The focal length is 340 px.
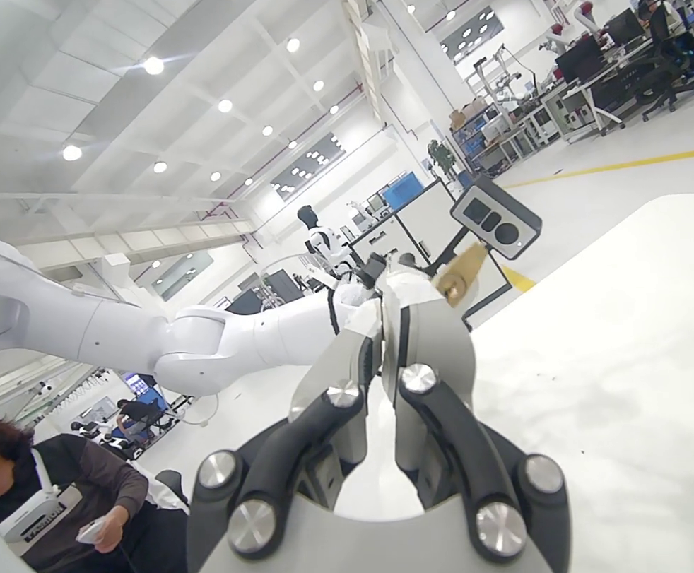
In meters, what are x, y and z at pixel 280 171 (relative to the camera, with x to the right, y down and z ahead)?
(-1.264, -2.287, 6.735)

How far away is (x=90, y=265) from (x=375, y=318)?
6.623 m

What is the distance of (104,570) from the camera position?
0.914 meters

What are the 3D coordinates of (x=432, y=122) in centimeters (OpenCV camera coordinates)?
(151.8, -286.5, 580.4)

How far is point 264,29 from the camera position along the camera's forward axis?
179.56 inches

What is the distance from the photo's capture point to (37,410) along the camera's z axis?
5.259 m

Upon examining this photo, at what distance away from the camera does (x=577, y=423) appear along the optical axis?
0.286 m

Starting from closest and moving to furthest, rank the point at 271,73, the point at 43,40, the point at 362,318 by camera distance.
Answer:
the point at 362,318 < the point at 43,40 < the point at 271,73

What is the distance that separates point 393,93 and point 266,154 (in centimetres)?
265.1

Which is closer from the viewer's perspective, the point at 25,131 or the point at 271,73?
the point at 25,131

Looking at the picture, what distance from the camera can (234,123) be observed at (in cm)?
566.0

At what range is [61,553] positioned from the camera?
86.4cm

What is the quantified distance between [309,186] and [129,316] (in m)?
6.493

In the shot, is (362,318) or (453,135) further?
(453,135)

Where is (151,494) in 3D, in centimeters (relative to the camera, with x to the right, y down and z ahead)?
(-65.3, 69.5, 110.9)

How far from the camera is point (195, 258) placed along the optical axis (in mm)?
6738

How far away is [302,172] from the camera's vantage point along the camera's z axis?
21.878ft

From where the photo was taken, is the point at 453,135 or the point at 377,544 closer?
the point at 377,544

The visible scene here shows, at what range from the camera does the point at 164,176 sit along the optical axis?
5761mm

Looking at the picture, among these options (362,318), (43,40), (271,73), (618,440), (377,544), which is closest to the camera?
(377,544)

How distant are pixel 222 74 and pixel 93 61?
1786 mm

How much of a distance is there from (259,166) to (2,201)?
3.920 meters

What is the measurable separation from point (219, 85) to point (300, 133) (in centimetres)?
188.0
